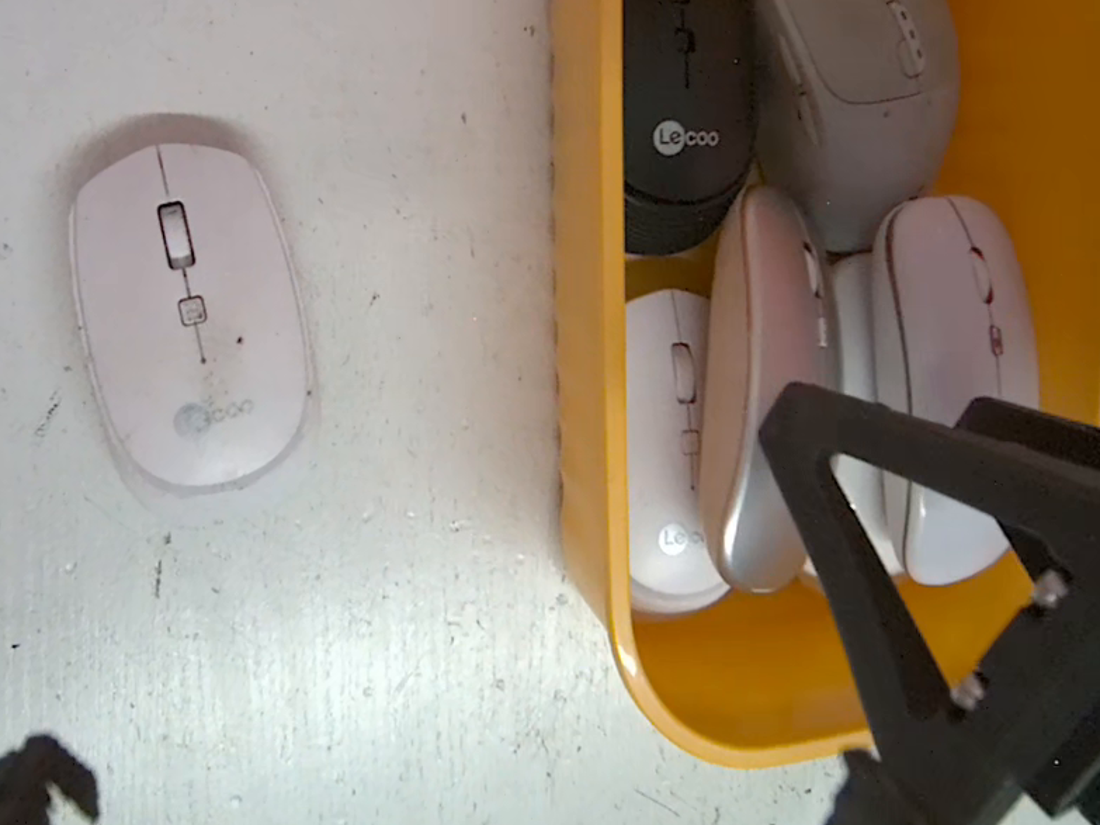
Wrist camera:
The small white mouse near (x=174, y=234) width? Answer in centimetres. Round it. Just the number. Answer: 6
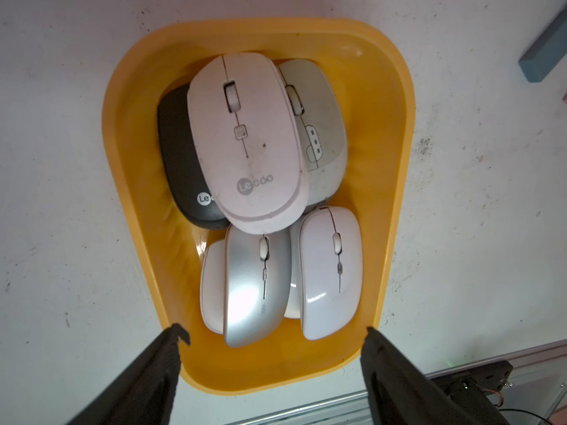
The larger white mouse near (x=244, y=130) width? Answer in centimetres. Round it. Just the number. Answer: 6
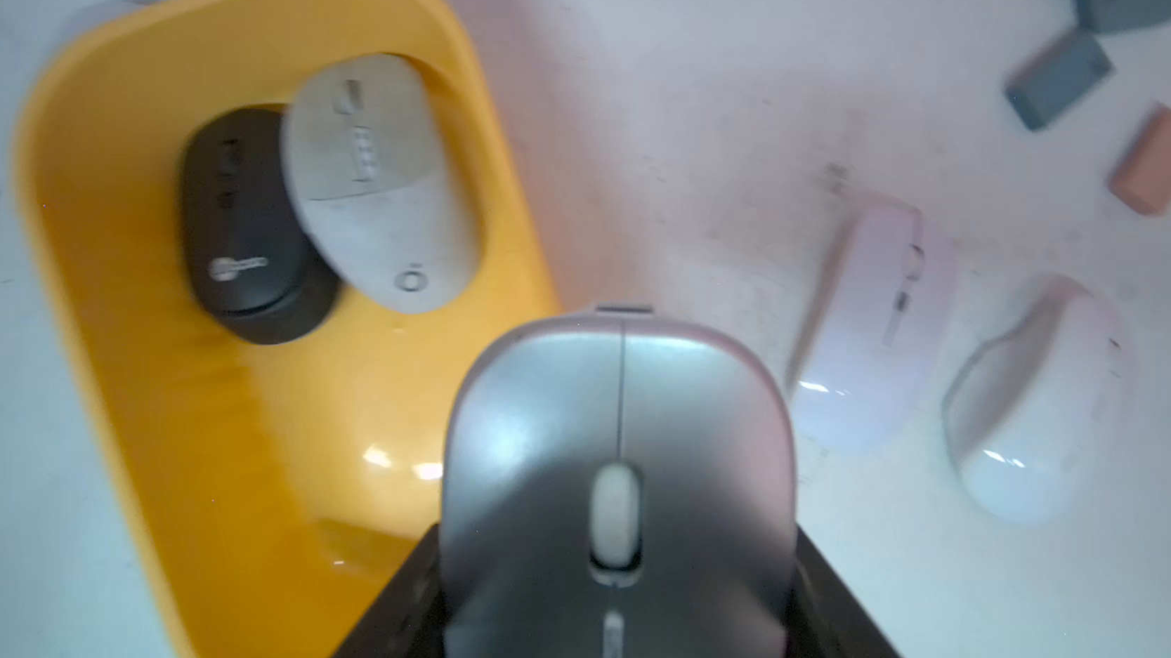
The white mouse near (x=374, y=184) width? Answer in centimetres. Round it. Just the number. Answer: 6
